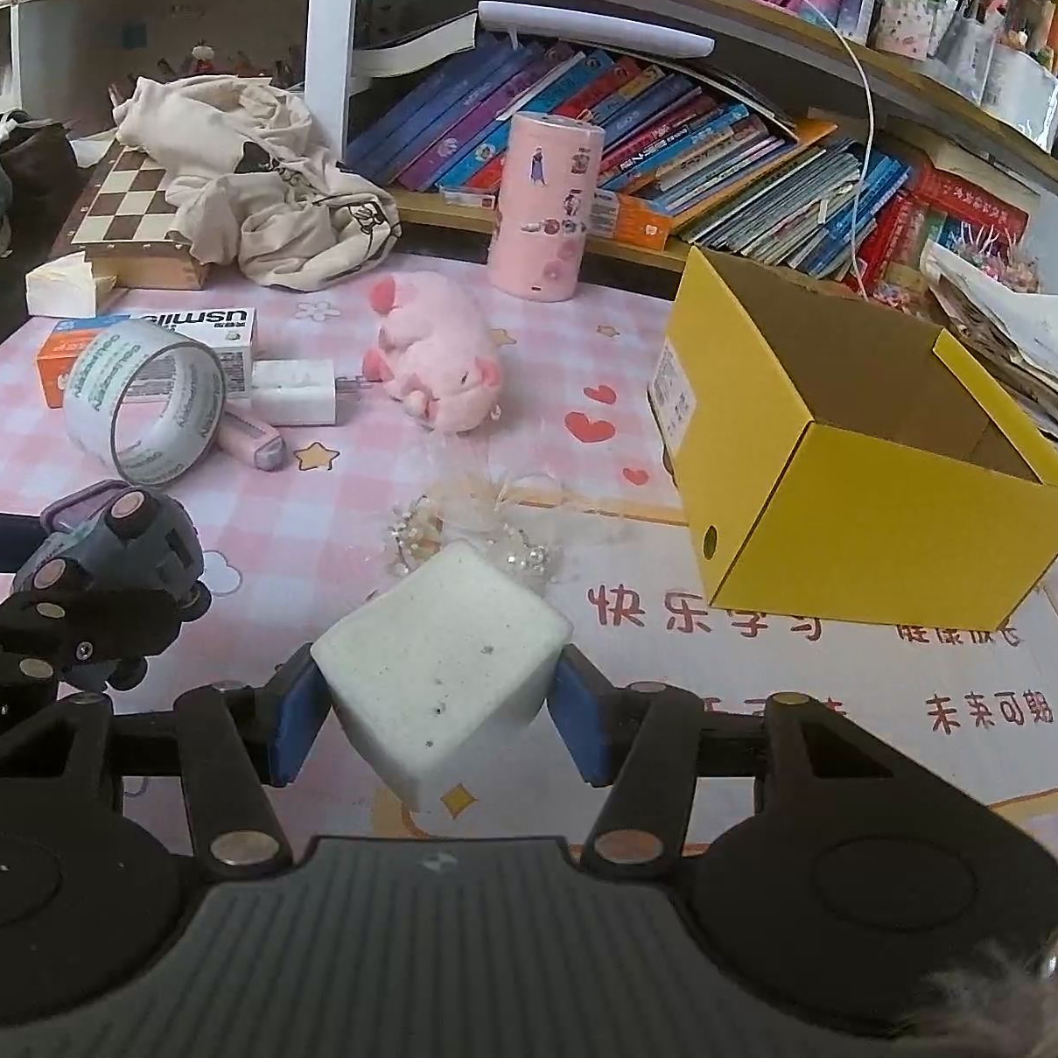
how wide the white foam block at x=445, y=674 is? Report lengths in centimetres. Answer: About 5.0 centimetres
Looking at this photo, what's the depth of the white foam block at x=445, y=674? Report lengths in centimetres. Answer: About 12.7 centimetres
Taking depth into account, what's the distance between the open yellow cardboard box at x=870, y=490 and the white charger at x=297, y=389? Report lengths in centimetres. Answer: About 31.0 centimetres
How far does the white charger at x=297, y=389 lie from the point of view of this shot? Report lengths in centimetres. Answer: About 37.2 centimetres
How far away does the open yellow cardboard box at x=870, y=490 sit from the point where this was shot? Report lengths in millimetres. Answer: About 250 millimetres
